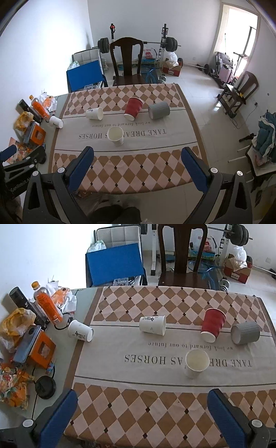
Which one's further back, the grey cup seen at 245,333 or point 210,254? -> Point 210,254
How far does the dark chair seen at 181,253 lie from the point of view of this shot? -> 121.7 cm
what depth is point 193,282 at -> 129.8 cm
